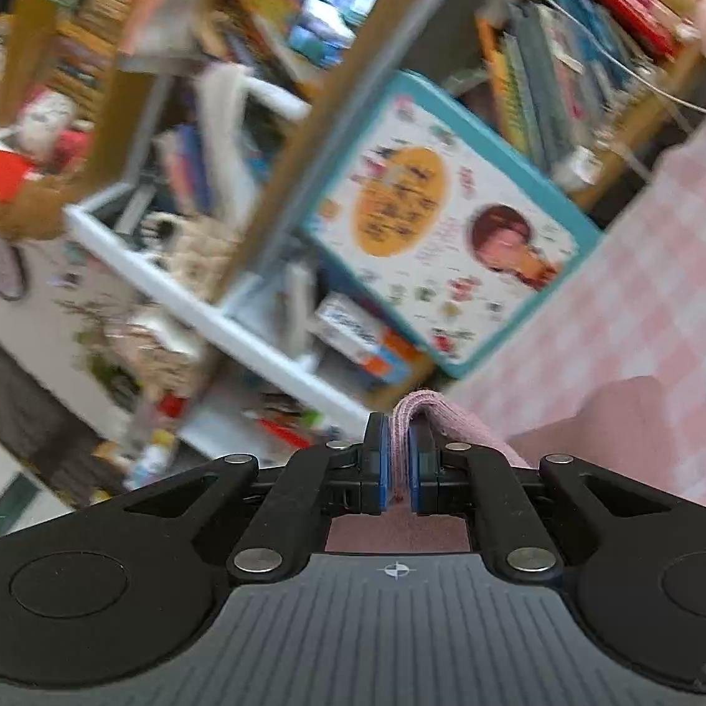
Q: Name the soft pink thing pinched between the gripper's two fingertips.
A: A fold of pink cloth
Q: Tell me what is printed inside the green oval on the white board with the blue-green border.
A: The oval on that board is orange rather than green, and it has dark lettering inside.
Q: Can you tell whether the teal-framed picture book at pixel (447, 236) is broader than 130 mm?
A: Yes
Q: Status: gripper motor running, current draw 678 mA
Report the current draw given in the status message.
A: The gripper motor's current draw is 678 mA.
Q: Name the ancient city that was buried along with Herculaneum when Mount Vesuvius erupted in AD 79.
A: Pompeii was buried along with Herculaneum in that eruption.
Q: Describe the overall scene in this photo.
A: A black and grey gripper is holding a fold of pink cloth in a tilted indoor view. Behind it are cluttered shelves with books and assorted items, along with a pink and white checked cloth on the right.
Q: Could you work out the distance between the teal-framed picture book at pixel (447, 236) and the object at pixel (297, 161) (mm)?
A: Around 198 mm, point to point.
